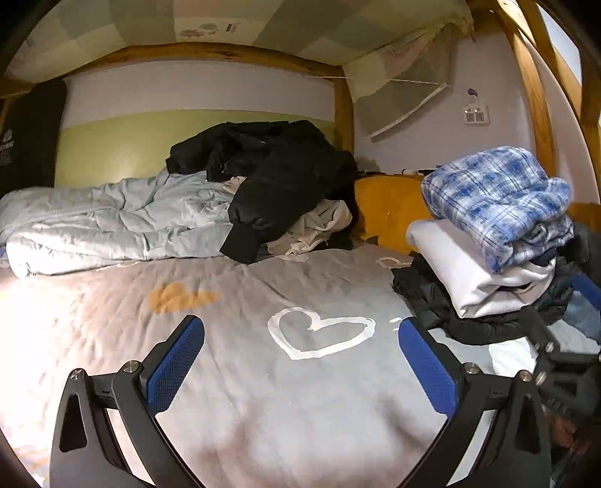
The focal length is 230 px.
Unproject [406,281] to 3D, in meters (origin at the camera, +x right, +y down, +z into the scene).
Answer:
(0.164, 0.048, 0.324)

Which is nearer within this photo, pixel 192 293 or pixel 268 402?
pixel 268 402

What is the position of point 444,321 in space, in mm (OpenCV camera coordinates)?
(187, 91, 244)

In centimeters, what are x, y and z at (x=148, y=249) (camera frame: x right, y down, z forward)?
(-39.8, -0.2, 51.9)

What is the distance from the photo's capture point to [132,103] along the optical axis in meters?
0.653

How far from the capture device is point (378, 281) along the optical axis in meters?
0.435

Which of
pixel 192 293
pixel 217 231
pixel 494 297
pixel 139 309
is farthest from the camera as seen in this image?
pixel 217 231

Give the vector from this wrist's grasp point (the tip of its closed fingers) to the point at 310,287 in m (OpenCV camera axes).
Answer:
(0.021, 0.032, 0.280)

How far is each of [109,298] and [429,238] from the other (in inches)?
21.70

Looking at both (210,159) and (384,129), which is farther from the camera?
(384,129)

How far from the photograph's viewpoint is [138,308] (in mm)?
305

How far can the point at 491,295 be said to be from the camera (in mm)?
201

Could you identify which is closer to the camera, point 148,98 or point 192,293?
point 192,293

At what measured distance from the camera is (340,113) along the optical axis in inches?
43.24

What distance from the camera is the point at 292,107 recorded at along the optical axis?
1.009 metres

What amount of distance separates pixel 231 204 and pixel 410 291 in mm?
459

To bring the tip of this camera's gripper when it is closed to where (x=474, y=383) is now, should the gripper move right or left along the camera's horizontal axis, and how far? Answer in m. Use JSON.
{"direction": "right", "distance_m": 0.059}

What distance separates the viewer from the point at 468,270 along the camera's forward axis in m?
0.208

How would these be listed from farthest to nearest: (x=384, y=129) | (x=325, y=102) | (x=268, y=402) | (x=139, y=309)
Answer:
(x=325, y=102)
(x=384, y=129)
(x=139, y=309)
(x=268, y=402)

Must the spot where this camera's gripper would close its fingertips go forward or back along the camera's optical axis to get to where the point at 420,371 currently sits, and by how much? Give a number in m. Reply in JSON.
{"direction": "back", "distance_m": 0.051}

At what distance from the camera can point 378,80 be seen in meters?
0.783

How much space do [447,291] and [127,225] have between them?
86.8 centimetres

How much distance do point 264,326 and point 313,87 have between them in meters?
1.234

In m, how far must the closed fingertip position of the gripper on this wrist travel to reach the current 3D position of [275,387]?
0.108

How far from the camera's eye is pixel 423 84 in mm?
606

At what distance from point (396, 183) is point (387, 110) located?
39.3 centimetres

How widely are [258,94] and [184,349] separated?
45.48 inches
